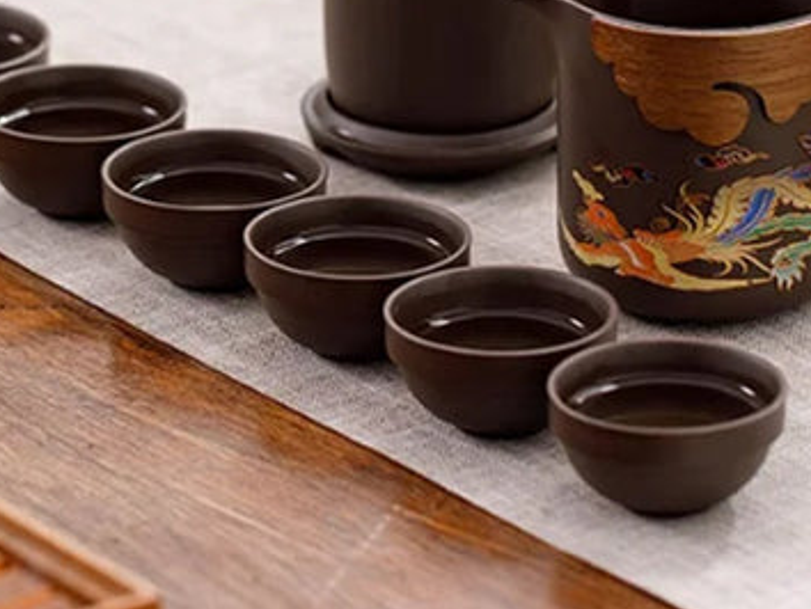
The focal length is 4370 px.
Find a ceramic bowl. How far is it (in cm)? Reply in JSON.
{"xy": [667, 420], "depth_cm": 114.6}
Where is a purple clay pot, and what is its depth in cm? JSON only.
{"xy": [704, 120], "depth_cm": 120.6}
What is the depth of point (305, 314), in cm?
120.9
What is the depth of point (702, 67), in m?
1.20
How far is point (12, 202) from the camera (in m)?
1.34
